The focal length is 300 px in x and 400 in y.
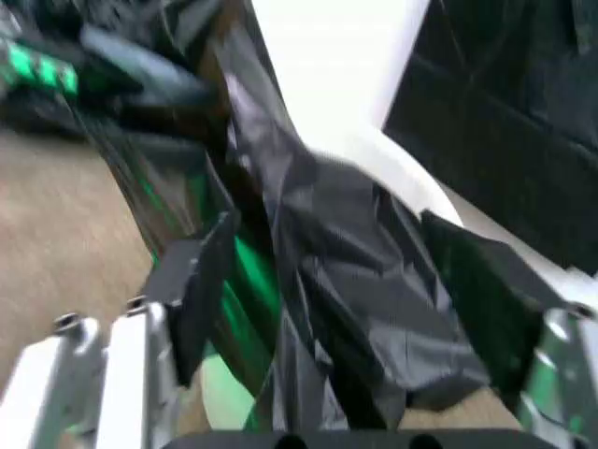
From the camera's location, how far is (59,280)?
435 mm

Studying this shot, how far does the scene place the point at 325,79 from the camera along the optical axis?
0.619 meters

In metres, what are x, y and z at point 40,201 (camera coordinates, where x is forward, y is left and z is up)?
(0.500, 0.426, 0.035)

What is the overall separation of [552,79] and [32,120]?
0.812 meters

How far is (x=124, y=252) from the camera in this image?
19.54 inches

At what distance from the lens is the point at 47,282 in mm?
427

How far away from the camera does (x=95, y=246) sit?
0.484m

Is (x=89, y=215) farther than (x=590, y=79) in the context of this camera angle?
Yes

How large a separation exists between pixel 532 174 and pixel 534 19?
147 millimetres

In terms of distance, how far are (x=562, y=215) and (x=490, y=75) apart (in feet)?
0.566

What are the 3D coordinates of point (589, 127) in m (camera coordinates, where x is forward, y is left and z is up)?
(0.366, -0.358, 0.093)

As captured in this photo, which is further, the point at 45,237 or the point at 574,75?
the point at 45,237

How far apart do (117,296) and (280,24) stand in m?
0.515

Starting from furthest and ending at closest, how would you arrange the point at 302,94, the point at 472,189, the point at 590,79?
1. the point at 302,94
2. the point at 472,189
3. the point at 590,79

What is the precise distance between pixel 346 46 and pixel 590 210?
1.369 feet

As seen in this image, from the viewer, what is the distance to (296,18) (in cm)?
62.8

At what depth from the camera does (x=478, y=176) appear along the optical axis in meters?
0.449

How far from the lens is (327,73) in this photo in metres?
0.614

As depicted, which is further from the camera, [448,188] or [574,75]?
[448,188]

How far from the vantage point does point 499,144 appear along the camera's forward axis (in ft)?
1.387

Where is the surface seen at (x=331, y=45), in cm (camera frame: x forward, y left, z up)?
(59.2, -6.9, 27.0)

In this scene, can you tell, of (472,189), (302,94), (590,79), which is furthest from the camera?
(302,94)

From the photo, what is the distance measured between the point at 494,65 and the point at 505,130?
0.068 meters
